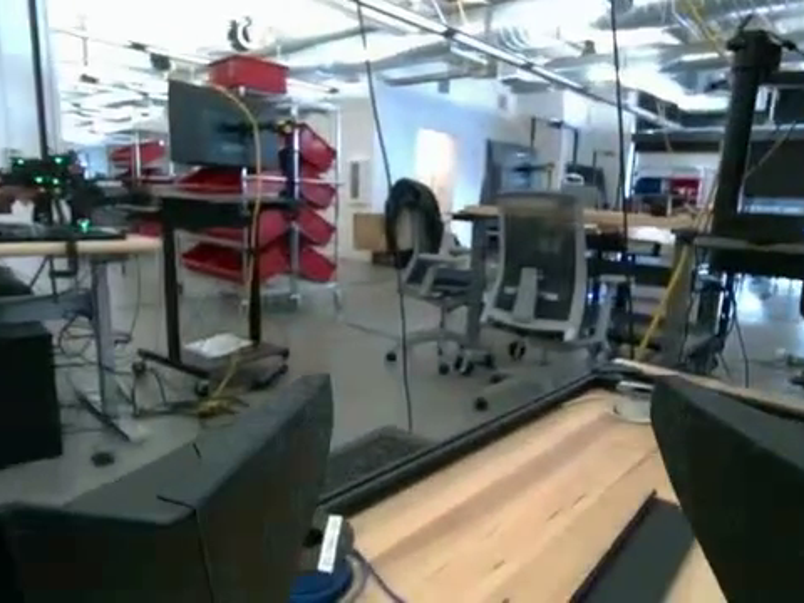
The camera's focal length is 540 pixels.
From the fingertips, how would one move along the gripper's axes to arrive at the white label (inches)?
Answer:
3.8 to the left, 8.9 down and 7.1 forward
